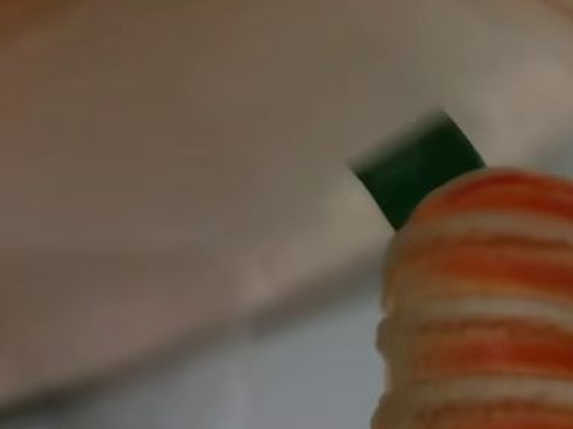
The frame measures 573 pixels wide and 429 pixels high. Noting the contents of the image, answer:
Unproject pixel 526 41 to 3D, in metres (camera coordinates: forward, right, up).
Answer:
(0.385, 0.101, 0.073)

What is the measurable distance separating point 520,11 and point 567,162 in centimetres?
8.1

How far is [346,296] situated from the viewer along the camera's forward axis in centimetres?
31.5

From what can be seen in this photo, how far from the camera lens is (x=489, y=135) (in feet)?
1.167

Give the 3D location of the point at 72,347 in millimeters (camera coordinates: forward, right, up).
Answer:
(297, -67, -42)

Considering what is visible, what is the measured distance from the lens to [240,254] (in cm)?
32.0

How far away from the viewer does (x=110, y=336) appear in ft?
0.987

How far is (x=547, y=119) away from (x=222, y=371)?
6.47 inches

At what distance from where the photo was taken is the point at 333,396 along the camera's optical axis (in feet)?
0.967

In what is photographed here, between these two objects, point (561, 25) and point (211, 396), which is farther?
point (561, 25)

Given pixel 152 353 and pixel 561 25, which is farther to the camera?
pixel 561 25

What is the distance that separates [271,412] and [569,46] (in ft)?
0.672

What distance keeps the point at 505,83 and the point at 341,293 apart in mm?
120

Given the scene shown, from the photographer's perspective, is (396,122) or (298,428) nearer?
(298,428)

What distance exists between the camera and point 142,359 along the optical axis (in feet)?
0.985

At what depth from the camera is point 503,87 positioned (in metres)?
0.370

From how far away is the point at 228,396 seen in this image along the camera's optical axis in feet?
0.966
